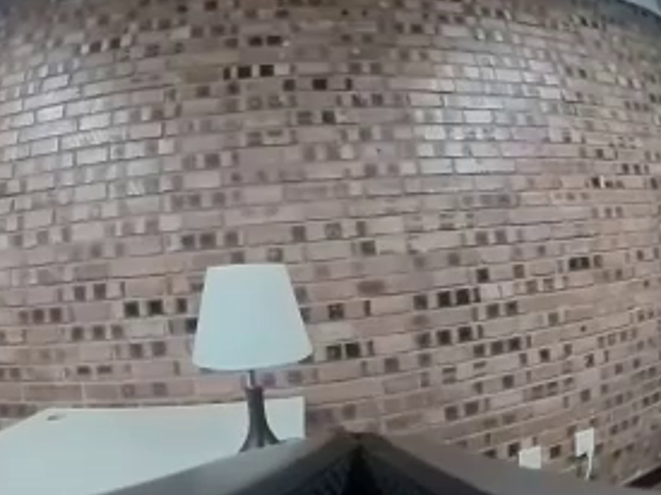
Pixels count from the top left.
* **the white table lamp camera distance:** 56 cm.
